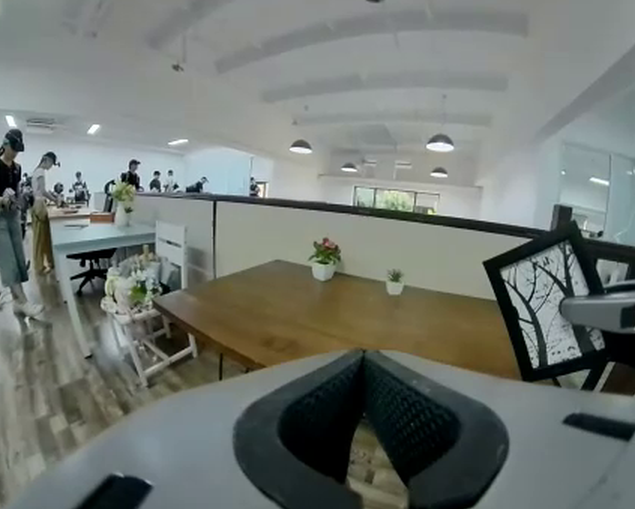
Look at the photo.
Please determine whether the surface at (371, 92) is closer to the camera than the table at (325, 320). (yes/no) no
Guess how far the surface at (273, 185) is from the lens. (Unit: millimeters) roughly 5291 millimeters
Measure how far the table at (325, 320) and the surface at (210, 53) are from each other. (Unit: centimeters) roughly 450.2 centimeters
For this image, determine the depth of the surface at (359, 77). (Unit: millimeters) roughly 3181 millimeters
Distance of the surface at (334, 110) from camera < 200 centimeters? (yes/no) no
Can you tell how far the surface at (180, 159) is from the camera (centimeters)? roughly 470.2 centimeters
